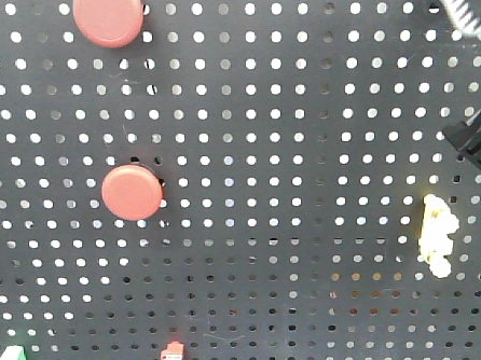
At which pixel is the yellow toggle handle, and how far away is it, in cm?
(441, 221), 34.4 cm
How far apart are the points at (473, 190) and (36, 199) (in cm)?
30.8
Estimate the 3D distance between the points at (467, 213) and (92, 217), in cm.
26.9
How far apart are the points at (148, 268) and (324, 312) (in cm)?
14.0
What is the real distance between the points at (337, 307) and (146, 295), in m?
0.148
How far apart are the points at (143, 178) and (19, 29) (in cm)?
11.5
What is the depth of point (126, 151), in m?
0.356
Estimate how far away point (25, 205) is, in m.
0.373
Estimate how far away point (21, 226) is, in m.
0.383
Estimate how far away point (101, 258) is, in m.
0.391
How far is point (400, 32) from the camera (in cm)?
32.7
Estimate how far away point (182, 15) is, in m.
0.322
